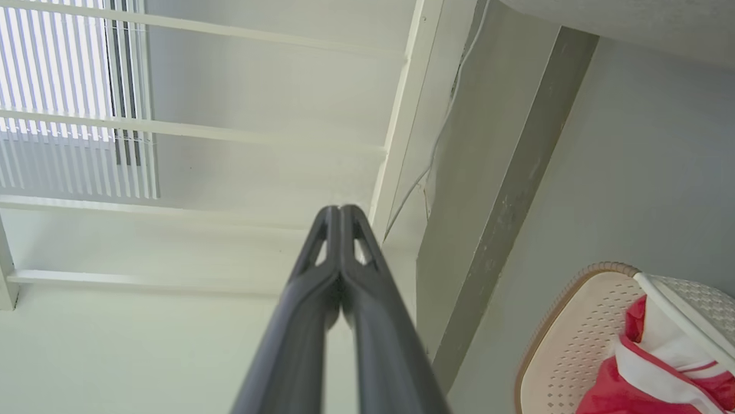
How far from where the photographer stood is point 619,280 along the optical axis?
0.426m

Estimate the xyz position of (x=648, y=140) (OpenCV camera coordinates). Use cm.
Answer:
(36.3, -8.7, 50.6)

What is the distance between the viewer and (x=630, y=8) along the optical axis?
0.705 ft

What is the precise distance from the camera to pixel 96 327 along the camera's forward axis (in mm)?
826

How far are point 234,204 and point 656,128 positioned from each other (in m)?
0.881

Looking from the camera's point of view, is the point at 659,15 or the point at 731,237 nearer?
the point at 659,15

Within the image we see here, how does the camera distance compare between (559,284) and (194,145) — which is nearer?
(559,284)

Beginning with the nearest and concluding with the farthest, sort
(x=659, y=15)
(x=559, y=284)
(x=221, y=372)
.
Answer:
(x=659, y=15)
(x=559, y=284)
(x=221, y=372)

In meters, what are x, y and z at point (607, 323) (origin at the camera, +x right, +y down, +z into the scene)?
(0.285, 0.138, 0.476)

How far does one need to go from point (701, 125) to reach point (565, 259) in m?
0.269

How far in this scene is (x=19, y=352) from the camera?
0.771 meters

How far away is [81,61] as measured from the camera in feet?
2.283

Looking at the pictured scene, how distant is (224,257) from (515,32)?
812 millimetres

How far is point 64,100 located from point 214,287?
21.10 inches

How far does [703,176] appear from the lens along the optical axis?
17.30 inches

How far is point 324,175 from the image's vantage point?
103.1 cm

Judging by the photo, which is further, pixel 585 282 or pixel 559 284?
pixel 559 284

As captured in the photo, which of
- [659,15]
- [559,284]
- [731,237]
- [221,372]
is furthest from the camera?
[221,372]

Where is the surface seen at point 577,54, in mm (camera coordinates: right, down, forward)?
(326, -238, 594)

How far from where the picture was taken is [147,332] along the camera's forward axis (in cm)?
84.9

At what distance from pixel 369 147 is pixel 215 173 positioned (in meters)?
0.460

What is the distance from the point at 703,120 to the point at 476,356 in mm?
622

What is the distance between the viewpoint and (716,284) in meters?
0.419
